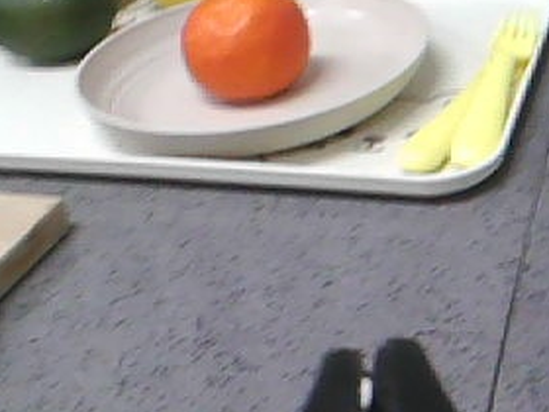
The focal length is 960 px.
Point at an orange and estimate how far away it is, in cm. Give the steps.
Pixel: (244, 38)
Opposite edges: (184, 59), (308, 28)
Apparent size = √((308 − 184)² + (59 − 28)²) = 128 px
Physical size ≈ 6.8 cm
Depth = focal length × physical size ÷ apparent size = 960 × 6.8 ÷ 128 = 51.0 cm
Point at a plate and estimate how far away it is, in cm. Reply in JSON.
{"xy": [369, 38], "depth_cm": 60.2}
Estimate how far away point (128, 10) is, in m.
0.698
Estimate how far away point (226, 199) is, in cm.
46.2
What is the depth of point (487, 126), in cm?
47.0
